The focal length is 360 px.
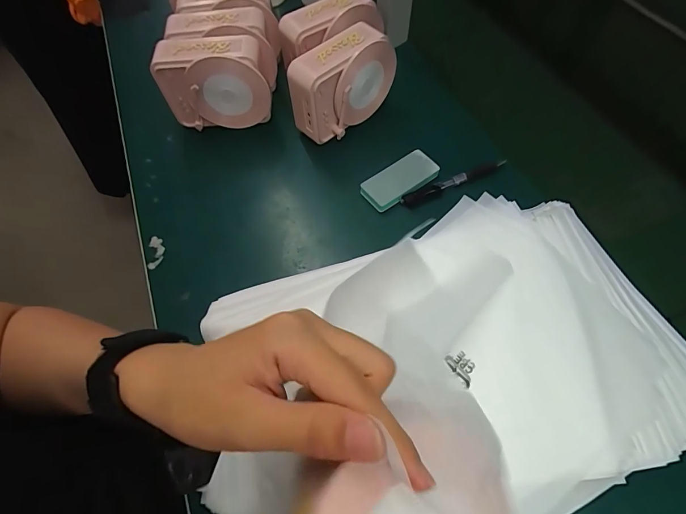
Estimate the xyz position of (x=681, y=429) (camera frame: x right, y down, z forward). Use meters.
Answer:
(0.251, 0.128, 0.269)

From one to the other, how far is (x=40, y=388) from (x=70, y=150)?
205.2 centimetres

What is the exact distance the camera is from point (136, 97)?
2.629ft

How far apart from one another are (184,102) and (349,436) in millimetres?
465

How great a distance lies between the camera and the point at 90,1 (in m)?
0.63

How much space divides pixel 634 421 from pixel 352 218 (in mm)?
307

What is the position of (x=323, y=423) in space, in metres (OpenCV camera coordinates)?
(-0.008, 0.064, 0.140)

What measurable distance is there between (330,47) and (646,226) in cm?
41.5

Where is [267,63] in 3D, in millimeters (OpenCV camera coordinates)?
(-100, -257, 481)

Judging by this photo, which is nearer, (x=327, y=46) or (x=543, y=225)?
(x=543, y=225)

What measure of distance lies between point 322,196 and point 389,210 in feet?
0.28

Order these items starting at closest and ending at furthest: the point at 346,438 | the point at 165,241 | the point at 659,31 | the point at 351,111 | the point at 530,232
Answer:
1. the point at 346,438
2. the point at 530,232
3. the point at 165,241
4. the point at 351,111
5. the point at 659,31

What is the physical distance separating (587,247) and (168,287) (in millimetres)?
414

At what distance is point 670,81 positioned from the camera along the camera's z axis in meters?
0.63

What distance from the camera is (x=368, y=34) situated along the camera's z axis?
1.393 feet

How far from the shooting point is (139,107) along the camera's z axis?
2.685 feet

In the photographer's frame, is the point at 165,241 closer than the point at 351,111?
Yes

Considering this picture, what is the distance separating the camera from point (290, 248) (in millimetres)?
401

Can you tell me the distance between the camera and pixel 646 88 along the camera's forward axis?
65.2 centimetres

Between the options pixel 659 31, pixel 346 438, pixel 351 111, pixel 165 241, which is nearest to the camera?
pixel 346 438

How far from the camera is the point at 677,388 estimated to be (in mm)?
281

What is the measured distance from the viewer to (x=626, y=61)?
0.66 meters
